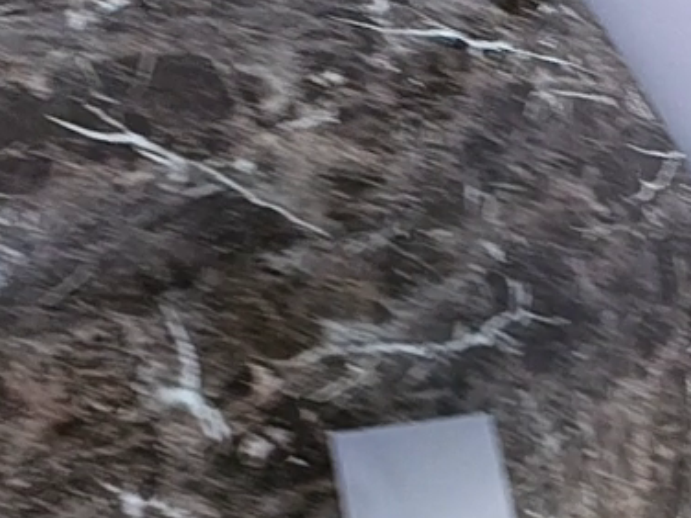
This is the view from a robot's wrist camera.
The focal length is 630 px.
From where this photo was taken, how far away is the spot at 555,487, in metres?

0.375

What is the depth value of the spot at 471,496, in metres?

0.339

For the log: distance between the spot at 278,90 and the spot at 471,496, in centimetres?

27.6

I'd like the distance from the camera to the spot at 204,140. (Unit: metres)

0.356

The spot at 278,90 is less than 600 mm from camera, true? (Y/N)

Y.

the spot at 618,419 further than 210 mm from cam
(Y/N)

Y.

